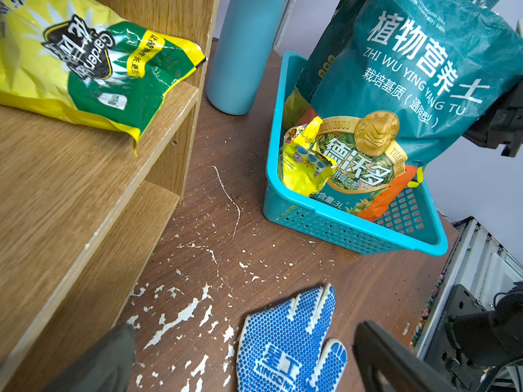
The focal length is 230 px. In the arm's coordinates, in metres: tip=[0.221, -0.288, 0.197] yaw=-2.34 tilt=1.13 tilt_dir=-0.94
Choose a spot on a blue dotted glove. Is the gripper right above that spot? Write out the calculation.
Blue dotted glove: pixel (289, 377)
Spot straight below the gripper: (182, 363)
Offset right in the image: about 0.117 m
Offset up in the image: about -0.011 m
Image right, in the arm's axes = (cos(yaw), sin(yaw)) = (cos(-2.34), sin(-2.34)) = (-0.696, -0.718)
Image up, in the arm's axes = (-sin(yaw), cos(yaw)) = (0.718, -0.696)
Move = offset right * image right + offset up * image up = 0.117 * (-0.696, -0.718) + (-0.011) * (0.718, -0.696) = (-0.089, -0.076) m
Target = tip + move = (0.221, -0.288) + (-0.089, -0.076) = (0.132, -0.364) m
Length of the move = sqrt((-0.089)^2 + (-0.076)^2) = 0.117 m
Lined up (within 0.02 m)? 0.117 >= 0.02, so no
